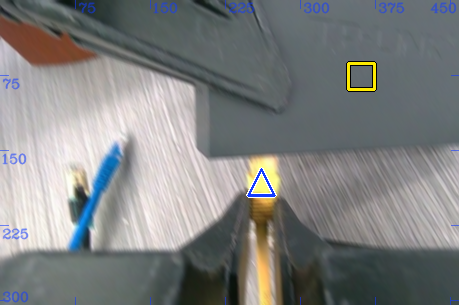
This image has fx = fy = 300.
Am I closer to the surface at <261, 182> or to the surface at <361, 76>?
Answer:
the surface at <261, 182>
